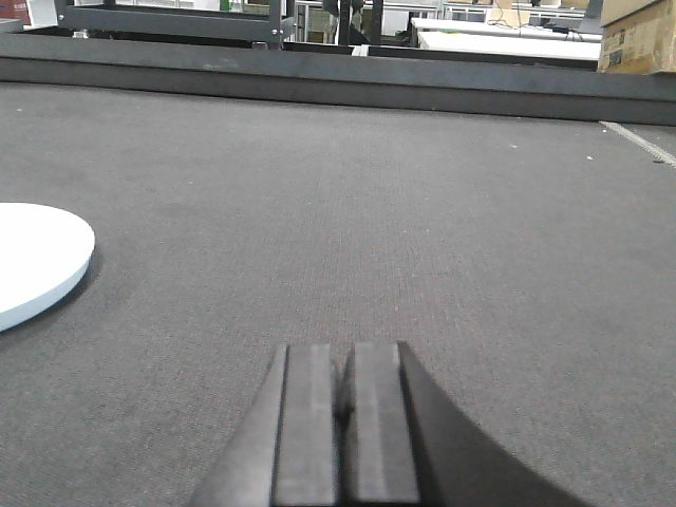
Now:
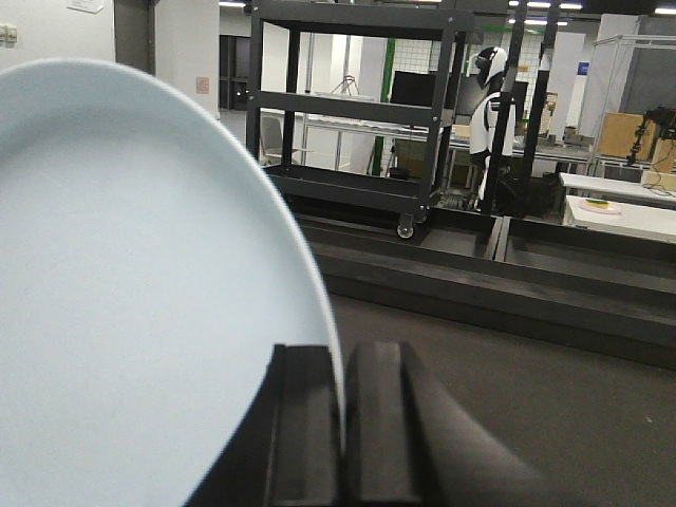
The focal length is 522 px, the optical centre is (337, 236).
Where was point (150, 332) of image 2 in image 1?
out of view
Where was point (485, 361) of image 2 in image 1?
[354, 127]
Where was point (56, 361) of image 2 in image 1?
out of view
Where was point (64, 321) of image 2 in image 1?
out of view
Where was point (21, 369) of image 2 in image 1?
out of view
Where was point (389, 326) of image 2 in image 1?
[248, 111]
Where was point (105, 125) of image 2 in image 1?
out of view
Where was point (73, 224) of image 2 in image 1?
out of view
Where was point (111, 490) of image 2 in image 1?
out of view
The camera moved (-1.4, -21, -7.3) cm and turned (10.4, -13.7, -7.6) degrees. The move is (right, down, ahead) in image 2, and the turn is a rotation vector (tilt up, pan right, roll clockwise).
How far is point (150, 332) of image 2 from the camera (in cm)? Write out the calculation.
In image 1: out of view, so can't triangulate
Depth: about 15.7 cm
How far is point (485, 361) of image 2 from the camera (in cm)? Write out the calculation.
In image 1: (354, 127)
Lens distortion: small
With the camera's turn undone = (354, 127) rotated by (-10.4, 13.7, 7.6) degrees = (489, 233)
Disparity in y = 233 - 361 = -128 px
Pixels from centre = 233 - 236 = -3 px
Depth = (focal length * move down - pixels from centre * move ahead) / disparity = (522 * (-21) - (-3) * (-7.3)) / (-128) = (-10962 - 21.9) / (-128) = -10983.9 / (-128) = 85.8 cm
